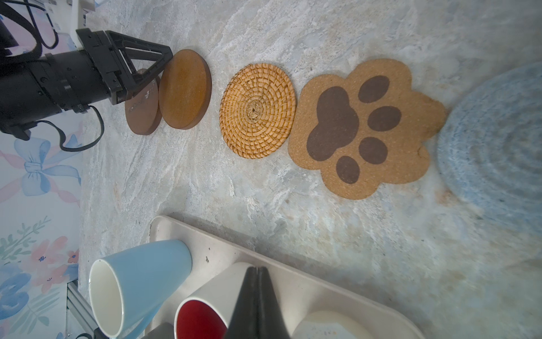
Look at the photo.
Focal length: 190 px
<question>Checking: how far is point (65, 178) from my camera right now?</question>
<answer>The depth is 546 mm.</answer>
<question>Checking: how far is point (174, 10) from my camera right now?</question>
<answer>The depth is 310 mm.</answer>
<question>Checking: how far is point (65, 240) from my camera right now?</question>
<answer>The depth is 562 mm.</answer>
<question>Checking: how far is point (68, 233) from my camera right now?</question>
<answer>The depth is 566 mm.</answer>
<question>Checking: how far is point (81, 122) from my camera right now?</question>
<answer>The depth is 559 mm.</answer>
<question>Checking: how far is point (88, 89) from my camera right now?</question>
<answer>The depth is 236 mm.</answer>
